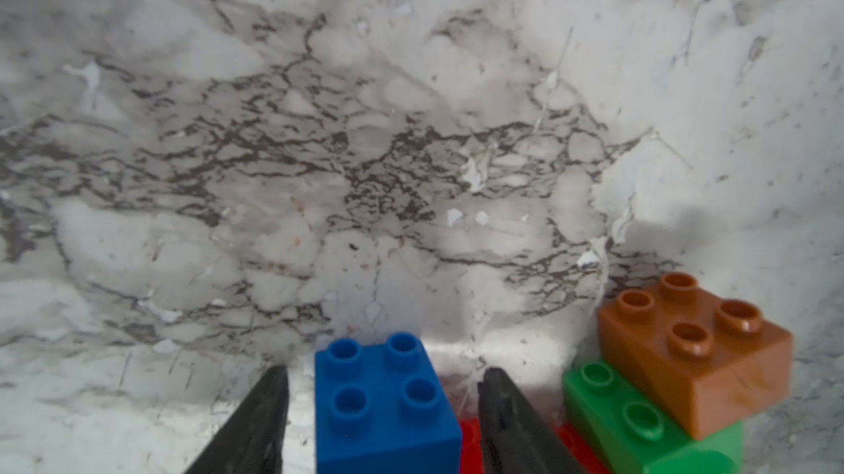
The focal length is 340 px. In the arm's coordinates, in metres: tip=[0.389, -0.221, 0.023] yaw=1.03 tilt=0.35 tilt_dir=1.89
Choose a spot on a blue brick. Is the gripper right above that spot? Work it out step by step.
Blue brick: pixel (381, 404)
Spot straight below the gripper: (382, 380)
Error right in the image ≈ -0.004 m
Error up in the image ≈ 0.006 m (measured in the arm's xy plane; from this camera angle, the point appears below the landing spot)
Image right, in the arm's axes = (cos(yaw), sin(yaw)) = (cos(1.03), sin(1.03)) = (0.515, 0.857)
Image up, in the arm's axes = (-sin(yaw), cos(yaw)) = (-0.857, 0.515)
Move = error right * image right + error up * image up = -0.004 * (0.515, 0.857) + 0.006 * (-0.857, 0.515) = (-0.007, 0.000) m
Goal = tip + move = (0.389, -0.221) + (-0.007, 0.000) = (0.382, -0.221) m
Distance to move = sqrt((-0.007)^2 + 0.000^2) = 0.007 m
Lined up (within 0.02 m)? 0.007 < 0.02, so yes
